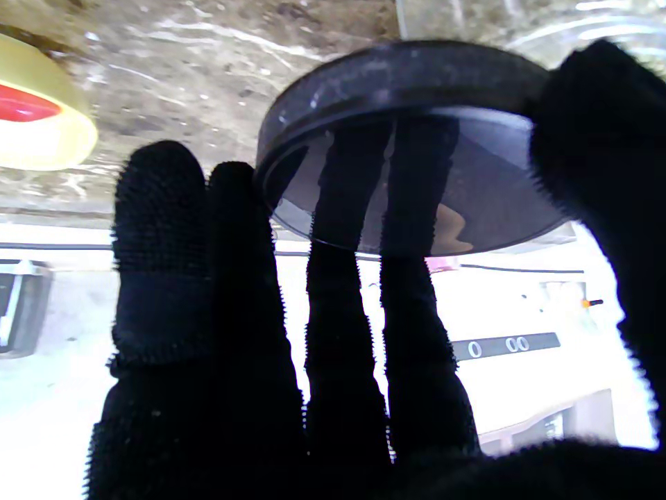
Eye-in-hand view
> How much more remote from the camera is the spot at pixel (x=145, y=19) than the dark round lid located at (x=407, y=139) in millimeters?
Approx. 94 mm.
> Depth difference? the spot at pixel (x=4, y=146) vs. the spot at pixel (x=352, y=107). [millimeters]
Approx. 147 mm.
> Is the spot at pixel (x=491, y=114) less than 140 mm away from where the picture was taken? Reply YES or NO.
YES.
> Need depth of the spot at pixel (x=75, y=212) from the camera. [millimeters]
Approx. 426 mm.
> Report the depth value at the spot at pixel (x=265, y=103). [millimeters]
Approx. 249 mm.
> Could you estimate how far the spot at pixel (x=365, y=203) is from the camera in millimeters?
Approx. 117 mm.
> Between the dark round lid located at (x=407, y=139) and the spot at pixel (x=145, y=19), how far is it in millimeters?
Approx. 163 mm.
> Quick check: how far is the spot at pixel (x=75, y=212) from the spot at pixel (x=4, y=146) in millimeters?
Approx. 218 mm.
